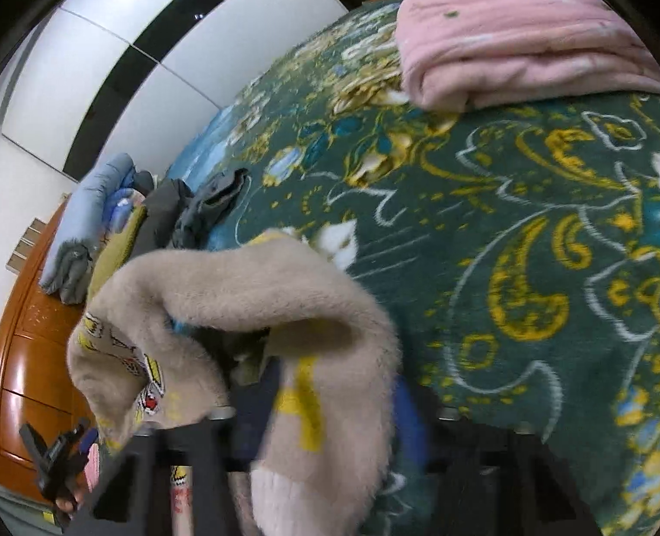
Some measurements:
nearer to lens (point <441, 395> / point <143, 135>) = point <441, 395>
further back: point <444, 289> or point <378, 464> = point <444, 289>
more distant: point <370, 247> or point <491, 208> = point <370, 247>
d(point <441, 395>, point <456, 122>) (m) = 0.184
